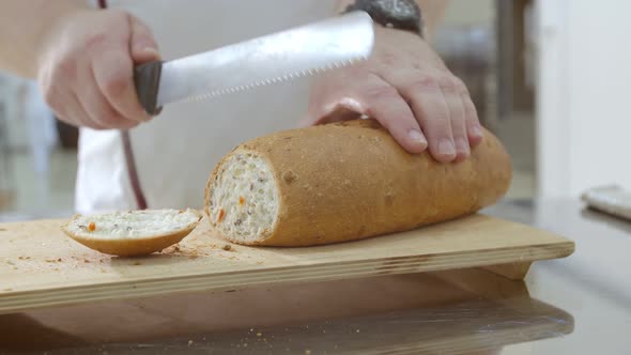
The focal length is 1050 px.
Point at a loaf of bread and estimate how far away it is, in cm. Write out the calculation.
Pixel: (345, 186)
Opposite edges: (204, 195), (510, 175)
Size in the image = sqrt((510 - 204)^2 + (195 - 175)^2) = 307 px
True size: about 23.7 cm
Depth = focal length * true size / size in the image = 1050 * 23.7 / 307 = 81.1 cm
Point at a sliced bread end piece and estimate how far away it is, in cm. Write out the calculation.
Pixel: (133, 230)
Opposite edges: (65, 233), (196, 226)
Size in the image = sqrt((196 - 65)^2 + (233 - 226)^2) = 131 px
True size: about 9.3 cm
Depth = focal length * true size / size in the image = 1050 * 9.3 / 131 = 74.5 cm
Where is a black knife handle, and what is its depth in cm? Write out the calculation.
Pixel: (149, 86)
Opposite edges: (148, 62), (151, 114)
Size in the image = sqrt((151 - 148)^2 + (114 - 62)^2) = 52 px
True size: about 4.5 cm
Depth = focal length * true size / size in the image = 1050 * 4.5 / 52 = 90.9 cm
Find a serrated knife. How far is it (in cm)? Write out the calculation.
Pixel: (256, 61)
Opposite edges: (138, 91), (373, 33)
Size in the image = sqrt((373 - 138)^2 + (91 - 33)^2) = 242 px
True size: about 19.5 cm
Depth = focal length * true size / size in the image = 1050 * 19.5 / 242 = 84.6 cm
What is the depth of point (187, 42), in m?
1.122
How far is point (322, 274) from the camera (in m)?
0.736
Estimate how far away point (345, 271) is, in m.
0.741
